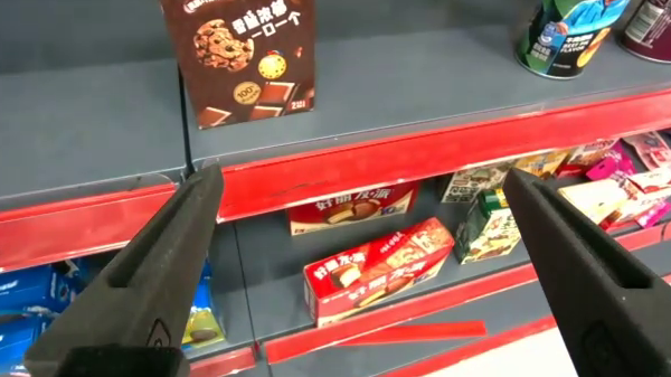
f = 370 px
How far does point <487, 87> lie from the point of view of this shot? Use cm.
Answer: 34.2
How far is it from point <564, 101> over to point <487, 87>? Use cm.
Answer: 7.3
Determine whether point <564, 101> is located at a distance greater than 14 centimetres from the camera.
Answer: Yes.
